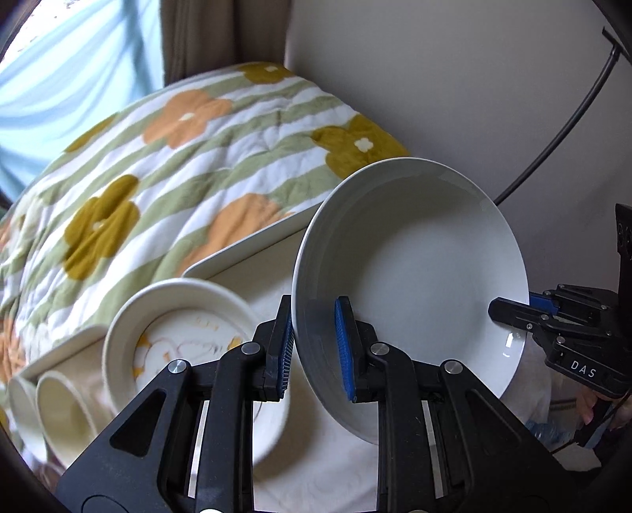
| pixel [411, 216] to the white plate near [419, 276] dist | 4.0 cm |
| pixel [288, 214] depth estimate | 53.0 cm |
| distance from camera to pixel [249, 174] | 57.3 cm |
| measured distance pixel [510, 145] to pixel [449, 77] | 24.8 cm |
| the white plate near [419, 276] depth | 14.0 cm |
